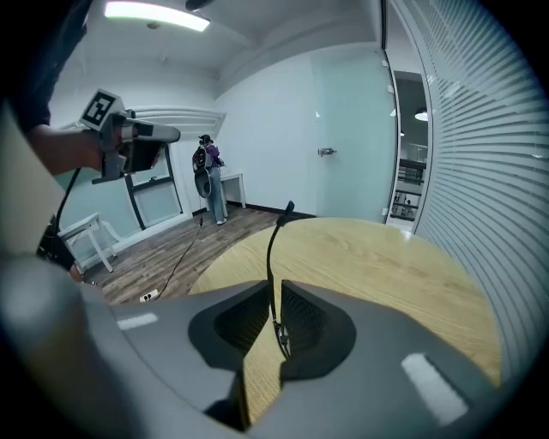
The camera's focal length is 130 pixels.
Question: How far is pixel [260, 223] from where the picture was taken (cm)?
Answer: 200.8 centimeters

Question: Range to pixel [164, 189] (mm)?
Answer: 2148 millimeters

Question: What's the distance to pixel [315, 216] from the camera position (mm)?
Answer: 1884 millimeters

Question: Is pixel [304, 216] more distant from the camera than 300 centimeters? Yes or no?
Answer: no

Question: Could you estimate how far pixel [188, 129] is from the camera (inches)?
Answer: 78.8 inches

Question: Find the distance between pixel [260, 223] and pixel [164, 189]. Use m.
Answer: 2.176 meters

